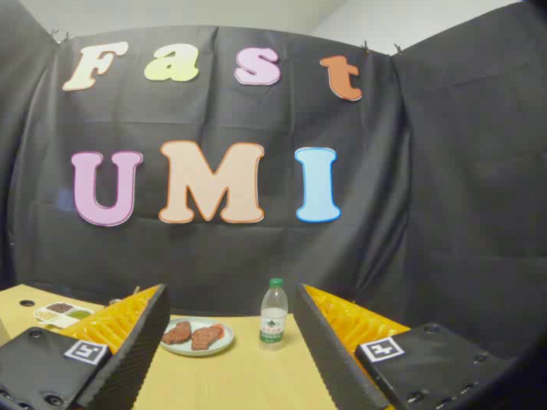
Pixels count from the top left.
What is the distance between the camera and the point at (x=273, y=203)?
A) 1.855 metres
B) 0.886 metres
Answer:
B
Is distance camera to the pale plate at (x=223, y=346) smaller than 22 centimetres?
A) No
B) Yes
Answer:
A
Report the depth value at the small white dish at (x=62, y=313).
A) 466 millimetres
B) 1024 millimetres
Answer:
A
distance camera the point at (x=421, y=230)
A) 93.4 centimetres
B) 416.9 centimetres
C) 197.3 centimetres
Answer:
A
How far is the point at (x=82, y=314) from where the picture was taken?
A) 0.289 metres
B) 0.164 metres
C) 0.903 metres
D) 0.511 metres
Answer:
D
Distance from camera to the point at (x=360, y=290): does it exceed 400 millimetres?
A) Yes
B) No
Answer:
A
